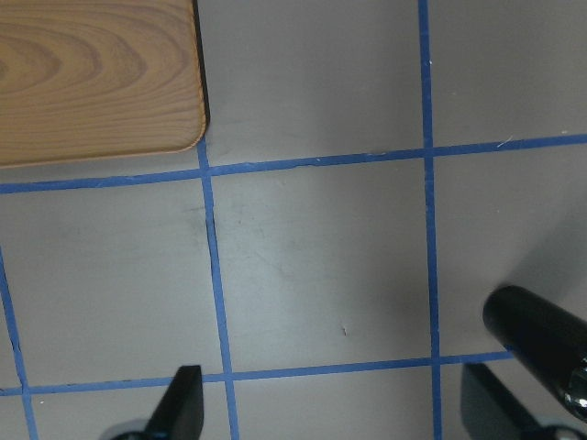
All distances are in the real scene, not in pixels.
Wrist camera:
Query: What is the direct line distance between the spot at (127, 154) and the spot at (496, 207)? No need to be exact. Say it as you would aloud.
Result: Forty centimetres.
Query: Work out how far the spot at (271, 41) is from the spot at (215, 50). No need to be exact. Say it as you would aloud.
Result: Six centimetres.
Query: How far is the spot at (274, 227) from the spot at (535, 401)? No need to be exact. Say it as you would aloud.
Result: Thirty-seven centimetres.
Query: Depth estimate for the spot at (274, 227), please. No need to be exact. Say it as you would aloud.
Result: Forty-seven centimetres.
Query: From this vantage point, how far off is the spot at (496, 207)? No need to be exact. Say it as you would aloud.
Result: Forty-six centimetres.
